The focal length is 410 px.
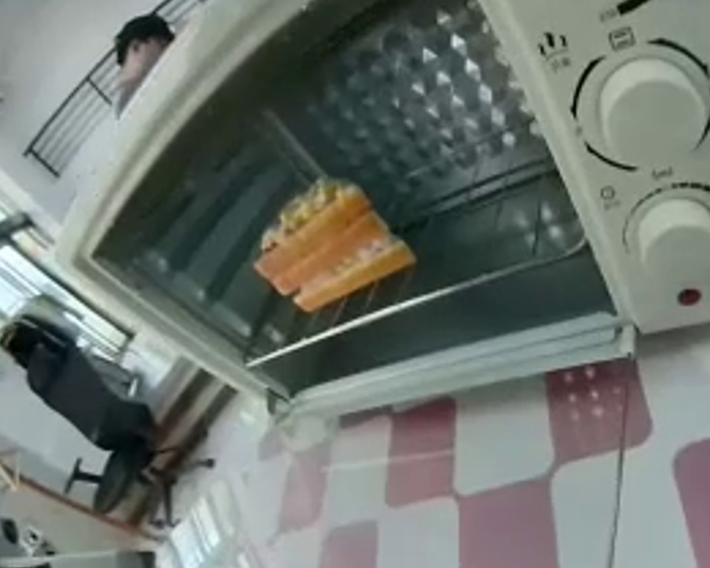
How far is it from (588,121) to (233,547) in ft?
1.526

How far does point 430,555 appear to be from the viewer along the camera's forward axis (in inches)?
8.94

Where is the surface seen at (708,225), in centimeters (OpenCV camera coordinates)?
(14.3, -3.6, 13.5)

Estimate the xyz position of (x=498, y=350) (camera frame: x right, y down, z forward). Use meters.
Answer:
(0.094, 0.044, 0.269)

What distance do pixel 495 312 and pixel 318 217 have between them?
134 millimetres

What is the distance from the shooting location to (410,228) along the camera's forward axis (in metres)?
0.475

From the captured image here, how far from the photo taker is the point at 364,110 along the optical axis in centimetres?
45.0

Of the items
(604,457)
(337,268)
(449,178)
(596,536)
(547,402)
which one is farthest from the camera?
(449,178)

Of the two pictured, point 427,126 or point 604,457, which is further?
point 427,126

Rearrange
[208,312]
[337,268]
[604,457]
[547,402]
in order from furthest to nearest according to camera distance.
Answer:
1. [208,312]
2. [337,268]
3. [547,402]
4. [604,457]

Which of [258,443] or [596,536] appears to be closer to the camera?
[596,536]

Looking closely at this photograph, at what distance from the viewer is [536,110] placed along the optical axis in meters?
0.156

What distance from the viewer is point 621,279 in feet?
0.605

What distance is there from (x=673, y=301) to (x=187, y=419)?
2.914 meters

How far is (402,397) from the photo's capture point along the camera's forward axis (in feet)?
1.070

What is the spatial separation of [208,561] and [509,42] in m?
0.513

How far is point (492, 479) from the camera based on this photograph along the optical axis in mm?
231

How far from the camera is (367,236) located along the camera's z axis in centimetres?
29.4

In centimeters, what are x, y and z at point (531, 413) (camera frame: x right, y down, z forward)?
(11.1, 8.4, 24.4)

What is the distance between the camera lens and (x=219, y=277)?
0.410 metres

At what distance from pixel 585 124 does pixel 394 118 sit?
1.057 ft

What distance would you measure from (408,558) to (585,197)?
0.243 meters

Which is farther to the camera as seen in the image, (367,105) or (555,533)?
(367,105)
